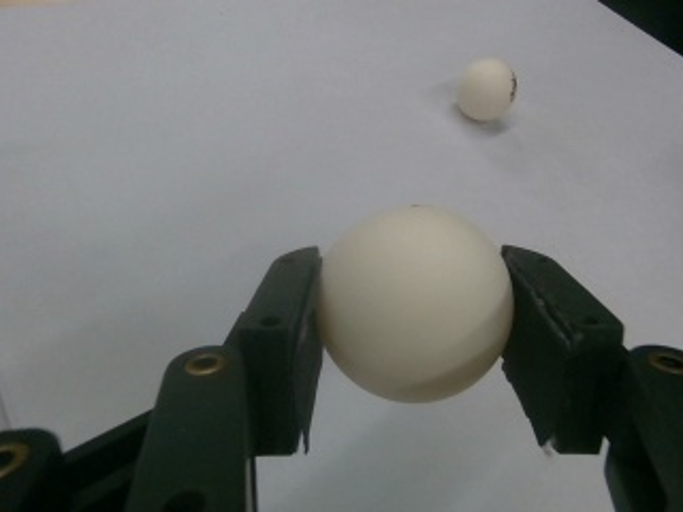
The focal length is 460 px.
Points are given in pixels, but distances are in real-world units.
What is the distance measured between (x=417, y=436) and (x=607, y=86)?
35.3 cm

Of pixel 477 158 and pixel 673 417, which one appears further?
pixel 477 158

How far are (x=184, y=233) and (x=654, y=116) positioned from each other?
0.379 m

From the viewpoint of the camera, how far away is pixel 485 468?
0.182m

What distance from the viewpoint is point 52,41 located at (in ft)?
0.924

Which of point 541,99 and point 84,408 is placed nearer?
point 84,408

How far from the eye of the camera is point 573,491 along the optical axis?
182 millimetres

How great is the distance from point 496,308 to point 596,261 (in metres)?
0.213

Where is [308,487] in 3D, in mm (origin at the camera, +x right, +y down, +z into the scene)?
(-12, 84, 167)

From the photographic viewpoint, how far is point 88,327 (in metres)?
0.188

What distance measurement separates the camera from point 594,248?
0.868ft

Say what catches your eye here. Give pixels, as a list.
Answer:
- white ball (415, 306)

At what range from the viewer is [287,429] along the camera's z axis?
75mm

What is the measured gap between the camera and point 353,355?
0.085m

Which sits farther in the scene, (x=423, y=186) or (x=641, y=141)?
(x=641, y=141)

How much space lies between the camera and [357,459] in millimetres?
176

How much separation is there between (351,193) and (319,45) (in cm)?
14.2

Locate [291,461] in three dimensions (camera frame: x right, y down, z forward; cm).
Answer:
(-1.8, 7.6, 17.2)
